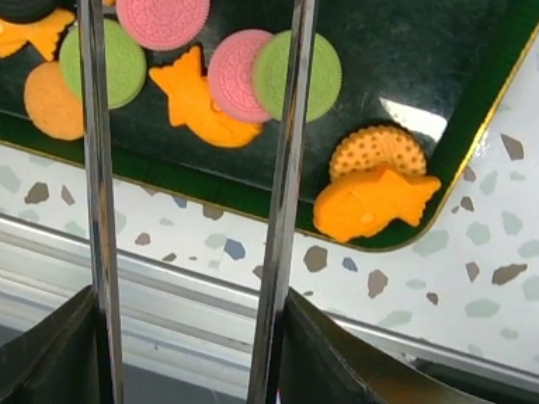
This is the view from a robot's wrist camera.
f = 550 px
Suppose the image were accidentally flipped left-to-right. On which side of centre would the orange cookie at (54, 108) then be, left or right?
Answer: Right
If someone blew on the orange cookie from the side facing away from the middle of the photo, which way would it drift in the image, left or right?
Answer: Right
